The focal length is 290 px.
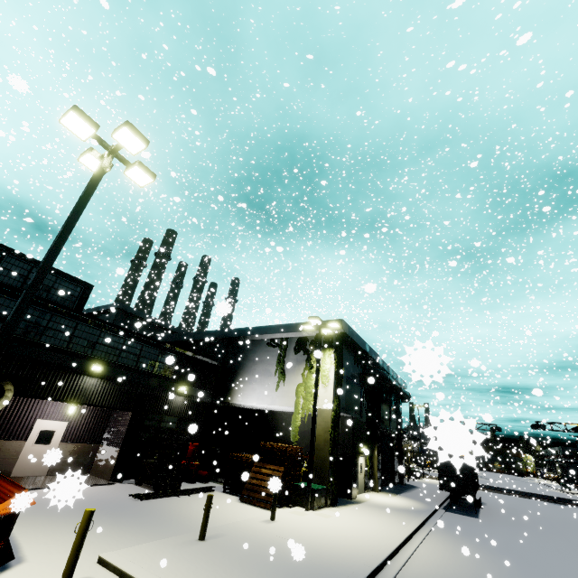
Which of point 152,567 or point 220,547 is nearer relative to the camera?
point 152,567

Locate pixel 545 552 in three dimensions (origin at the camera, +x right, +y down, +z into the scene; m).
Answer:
(12.17, 12.51, 13.73)

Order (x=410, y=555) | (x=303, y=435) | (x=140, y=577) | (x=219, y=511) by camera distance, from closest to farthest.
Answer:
(x=140, y=577) < (x=410, y=555) < (x=219, y=511) < (x=303, y=435)

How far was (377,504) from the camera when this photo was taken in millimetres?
18312

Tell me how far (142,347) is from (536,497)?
49395mm

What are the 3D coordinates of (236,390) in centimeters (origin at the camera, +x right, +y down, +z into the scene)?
(-414, 796, 2264)

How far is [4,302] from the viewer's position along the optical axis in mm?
12836

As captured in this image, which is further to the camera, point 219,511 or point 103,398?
point 103,398

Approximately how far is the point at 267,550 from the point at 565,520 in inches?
1159

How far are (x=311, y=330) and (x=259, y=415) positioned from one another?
33.5 ft

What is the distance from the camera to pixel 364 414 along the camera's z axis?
2425 centimetres

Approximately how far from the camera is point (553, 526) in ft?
67.2

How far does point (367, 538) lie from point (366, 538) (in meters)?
0.04

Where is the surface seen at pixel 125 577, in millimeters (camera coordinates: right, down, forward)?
(-3699, 6548, 6559)

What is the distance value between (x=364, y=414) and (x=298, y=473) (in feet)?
31.7

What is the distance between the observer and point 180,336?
2753cm

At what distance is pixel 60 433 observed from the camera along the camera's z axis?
15.4 m

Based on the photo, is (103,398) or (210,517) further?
(103,398)

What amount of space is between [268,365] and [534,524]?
850 inches

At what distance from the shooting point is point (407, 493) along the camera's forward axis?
24703 millimetres

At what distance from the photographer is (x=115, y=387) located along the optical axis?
637 inches

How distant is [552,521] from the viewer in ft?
73.0

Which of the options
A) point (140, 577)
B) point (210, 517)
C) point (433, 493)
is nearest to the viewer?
point (140, 577)
